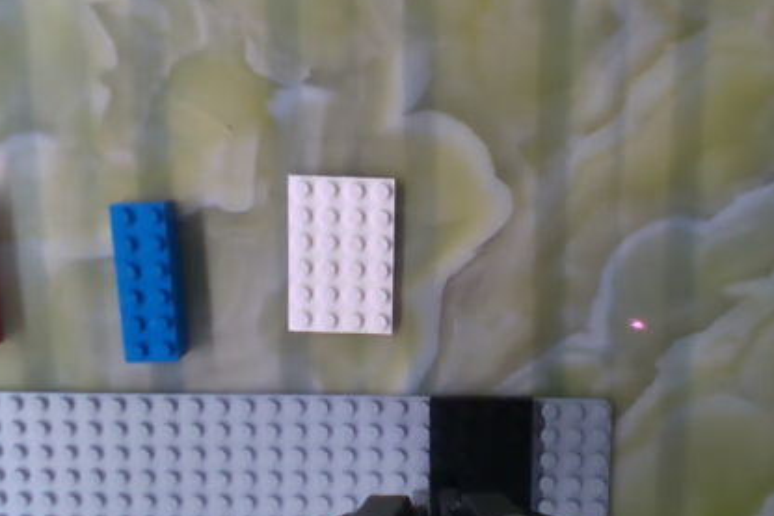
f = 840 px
**Which image direction, right or left, takes a centred tool toward the baseplate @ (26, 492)?**
left

**In which direction, left or right, would the baseplate travel across the frame if it were brought toward the middle?**
right

**If the robot turned its wrist camera as little as possible so that the blue brick @ (155, 336) just slipped out of view, would it turn right or left?**
right

**Suppose the blue brick @ (155, 336) and a cup placed at the exact middle of the image trade positions. Which way does the cup travel, left or right?**
left

